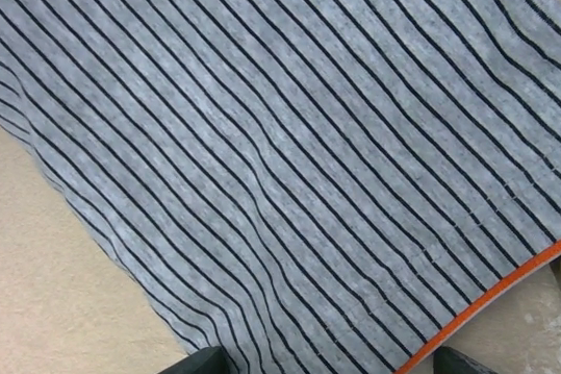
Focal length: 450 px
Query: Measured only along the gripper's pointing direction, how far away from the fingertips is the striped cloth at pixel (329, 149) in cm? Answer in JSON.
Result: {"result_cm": 3.6}
